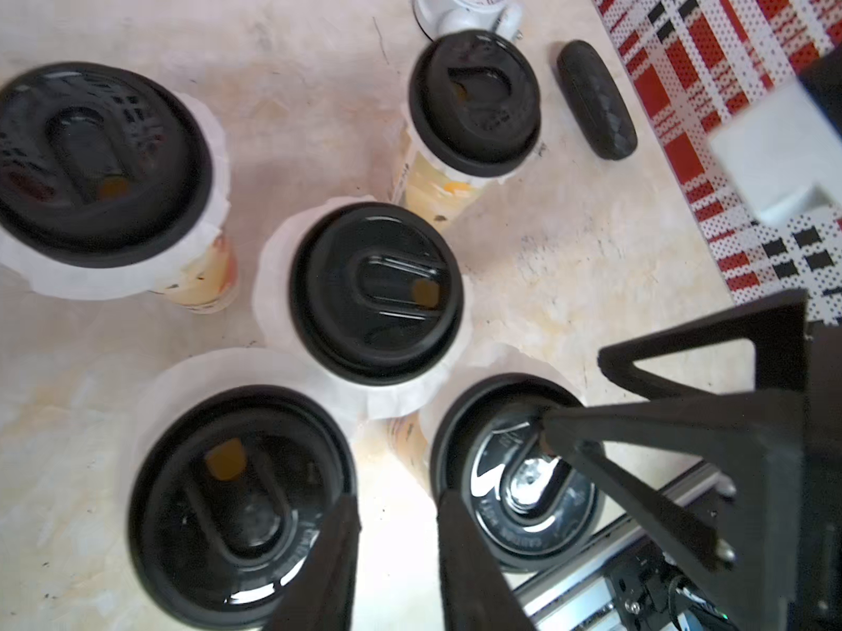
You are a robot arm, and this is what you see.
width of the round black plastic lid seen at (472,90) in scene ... 8.0 centimetres
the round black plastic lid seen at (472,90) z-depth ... 21.0 centimetres
